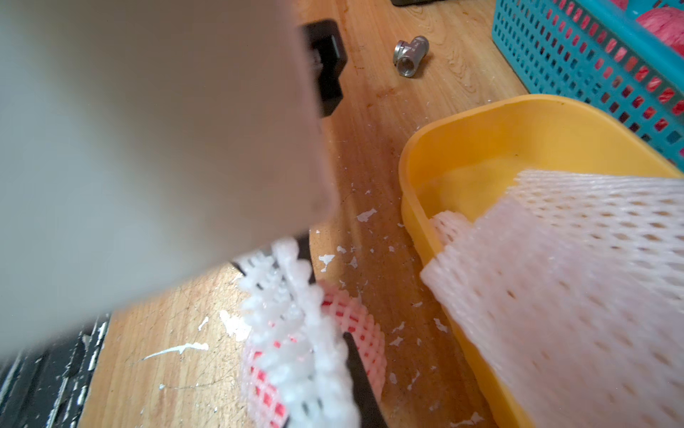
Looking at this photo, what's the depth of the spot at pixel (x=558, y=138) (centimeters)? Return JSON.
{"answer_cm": 20.9}
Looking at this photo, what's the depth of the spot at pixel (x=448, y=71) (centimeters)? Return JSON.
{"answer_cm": 31.9}
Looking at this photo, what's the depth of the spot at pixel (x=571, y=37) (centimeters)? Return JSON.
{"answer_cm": 23.7}
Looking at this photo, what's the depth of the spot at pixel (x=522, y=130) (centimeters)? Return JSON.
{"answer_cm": 22.0}
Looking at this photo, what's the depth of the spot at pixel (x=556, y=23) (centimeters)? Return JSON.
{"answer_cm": 25.0}
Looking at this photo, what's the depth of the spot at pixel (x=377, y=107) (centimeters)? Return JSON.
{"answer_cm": 30.0}
